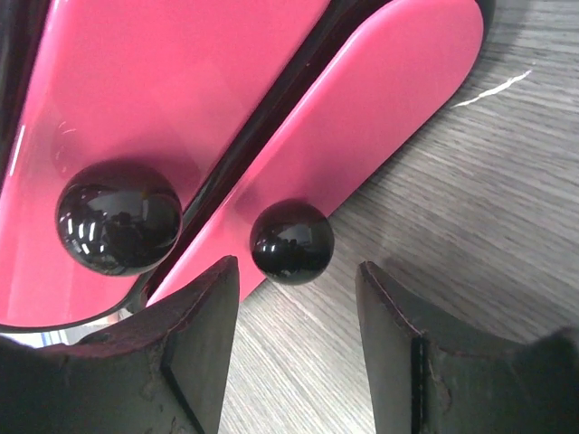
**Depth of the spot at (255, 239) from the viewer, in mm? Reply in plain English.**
The spot at (255, 239) lies at roughly 137 mm from the camera.

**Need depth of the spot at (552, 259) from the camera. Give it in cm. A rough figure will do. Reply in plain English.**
From the viewpoint of this photo, the spot at (552, 259) is 11 cm away.

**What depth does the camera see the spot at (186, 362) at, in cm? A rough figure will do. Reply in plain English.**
Relative to the camera, the spot at (186, 362) sits at a depth of 8 cm.

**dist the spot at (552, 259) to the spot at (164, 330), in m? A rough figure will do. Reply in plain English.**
The actual distance between the spot at (552, 259) and the spot at (164, 330) is close to 0.11 m.

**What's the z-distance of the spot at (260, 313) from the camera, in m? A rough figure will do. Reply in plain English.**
The distance between the lens and the spot at (260, 313) is 0.20 m.

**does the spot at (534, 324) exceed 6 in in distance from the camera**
No

